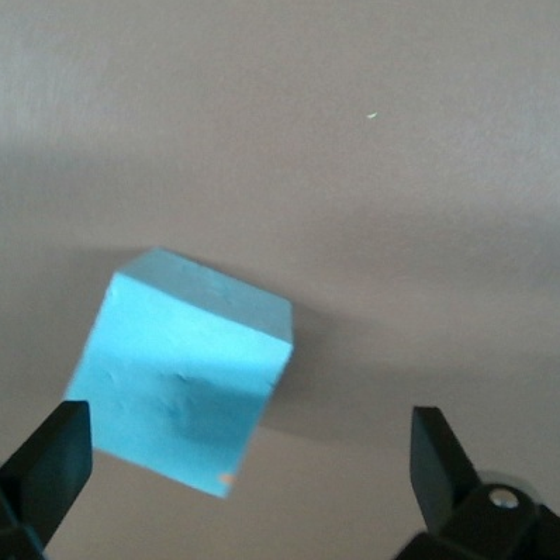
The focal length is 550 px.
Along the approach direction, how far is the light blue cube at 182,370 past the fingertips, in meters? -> around 0.014 meters
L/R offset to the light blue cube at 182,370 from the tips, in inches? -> left by 0.9 inches
